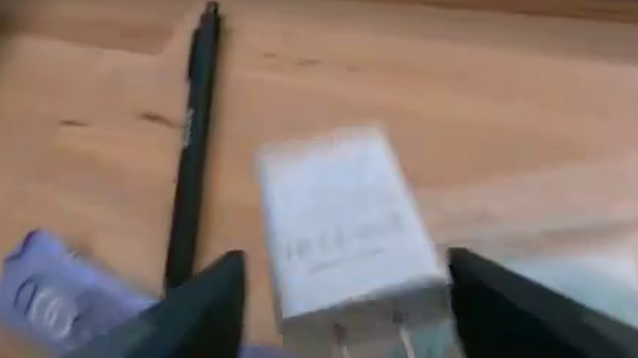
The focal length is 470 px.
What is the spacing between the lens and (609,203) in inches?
5.72

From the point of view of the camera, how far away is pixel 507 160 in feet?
0.524

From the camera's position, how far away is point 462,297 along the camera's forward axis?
0.097m

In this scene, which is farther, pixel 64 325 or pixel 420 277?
pixel 64 325

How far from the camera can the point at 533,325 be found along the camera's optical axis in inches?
2.87

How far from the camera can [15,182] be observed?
215mm

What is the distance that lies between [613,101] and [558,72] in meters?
0.021

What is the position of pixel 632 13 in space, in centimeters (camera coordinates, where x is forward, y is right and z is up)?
(17.2, 11.2, 5.9)

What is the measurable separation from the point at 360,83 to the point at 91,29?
0.516 ft

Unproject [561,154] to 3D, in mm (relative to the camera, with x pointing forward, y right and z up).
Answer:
(156, 79, 8)

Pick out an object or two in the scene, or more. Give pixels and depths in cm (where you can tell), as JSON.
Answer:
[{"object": "black pen", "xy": [193, 131], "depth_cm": 19.4}, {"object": "purple card", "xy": [58, 303], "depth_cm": 17.1}, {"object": "white plug charger", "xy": [335, 219], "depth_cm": 11.1}, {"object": "clear plastic bag", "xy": [568, 240]}]

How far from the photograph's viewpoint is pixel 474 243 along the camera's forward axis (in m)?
0.150

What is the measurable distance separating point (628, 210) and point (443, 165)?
5.6 centimetres

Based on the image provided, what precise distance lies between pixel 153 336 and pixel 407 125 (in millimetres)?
131

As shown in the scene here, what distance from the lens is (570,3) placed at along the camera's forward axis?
7.11 inches

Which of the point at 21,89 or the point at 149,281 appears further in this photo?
the point at 21,89

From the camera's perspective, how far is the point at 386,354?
0.465 ft
